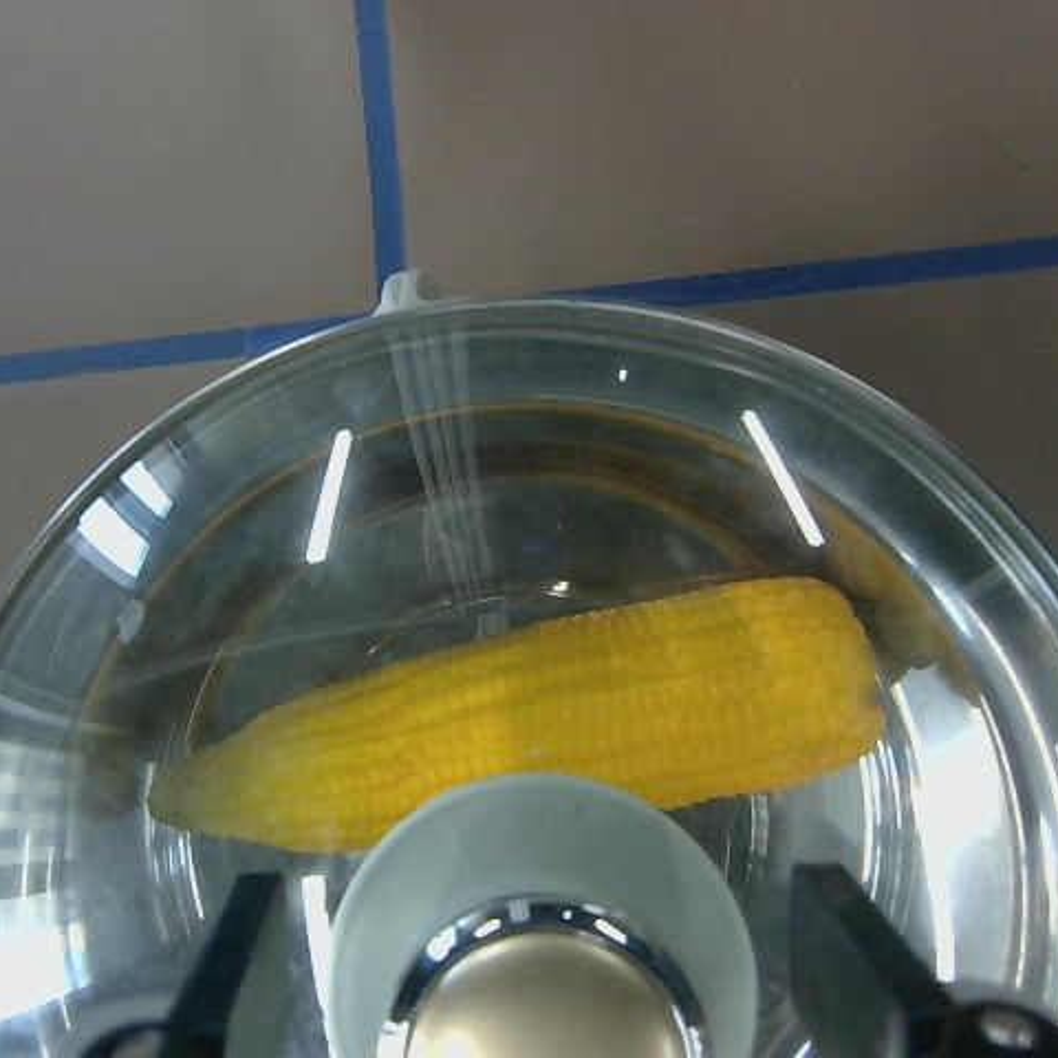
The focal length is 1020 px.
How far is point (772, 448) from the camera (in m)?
0.212
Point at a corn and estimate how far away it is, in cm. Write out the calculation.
Location: (732, 688)
Edge pixels: (151, 800), (872, 663)
Size in pixels = √((872 - 151)² + (800 - 663)²) = 734 px
True size ≈ 17.5 cm
Distance from the camera = focal length × true size / size in pixels = 1020 × 17.5 / 734 = 24.3 cm
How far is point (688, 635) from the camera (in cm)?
23.6
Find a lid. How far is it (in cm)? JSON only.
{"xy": [424, 479], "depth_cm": 25.3}
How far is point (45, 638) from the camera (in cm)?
22.0
